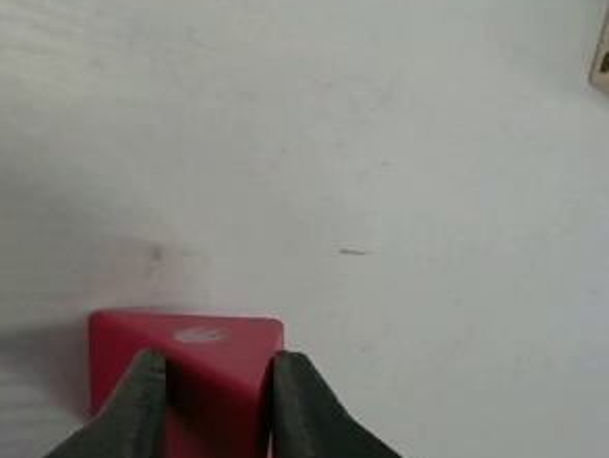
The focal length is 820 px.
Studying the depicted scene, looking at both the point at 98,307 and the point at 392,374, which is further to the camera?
the point at 392,374

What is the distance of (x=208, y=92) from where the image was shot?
174 mm

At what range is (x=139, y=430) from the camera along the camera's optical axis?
0.341 feet

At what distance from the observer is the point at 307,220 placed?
20.1cm

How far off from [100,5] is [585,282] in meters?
0.21

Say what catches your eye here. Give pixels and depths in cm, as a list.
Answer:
- triangular block (185,338): 15.0 cm

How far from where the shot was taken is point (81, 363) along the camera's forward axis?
166mm

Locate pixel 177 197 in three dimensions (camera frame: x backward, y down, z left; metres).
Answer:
(-0.174, -0.007, 0.028)

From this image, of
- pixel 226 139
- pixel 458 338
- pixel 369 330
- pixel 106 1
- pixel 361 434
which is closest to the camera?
pixel 361 434

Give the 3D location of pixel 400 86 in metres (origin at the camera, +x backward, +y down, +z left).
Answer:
(-0.214, -0.037, -0.024)

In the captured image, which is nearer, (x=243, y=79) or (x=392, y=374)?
(x=243, y=79)

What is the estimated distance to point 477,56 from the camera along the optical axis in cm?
23.2

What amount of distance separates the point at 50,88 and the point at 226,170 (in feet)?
0.15

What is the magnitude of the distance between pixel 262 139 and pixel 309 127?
0.048ft

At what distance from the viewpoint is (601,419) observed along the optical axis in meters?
0.33

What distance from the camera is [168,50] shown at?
0.17 meters

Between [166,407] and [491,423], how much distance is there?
16.3cm

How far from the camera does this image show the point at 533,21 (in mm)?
246
